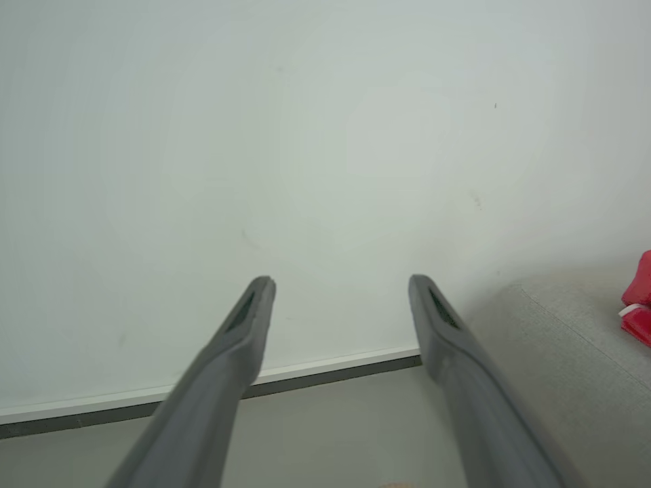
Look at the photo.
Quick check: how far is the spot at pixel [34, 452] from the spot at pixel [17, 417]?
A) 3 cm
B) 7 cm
B)

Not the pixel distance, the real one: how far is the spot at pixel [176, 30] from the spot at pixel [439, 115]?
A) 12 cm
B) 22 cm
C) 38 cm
C)

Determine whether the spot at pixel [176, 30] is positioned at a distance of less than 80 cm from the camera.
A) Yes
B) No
A)

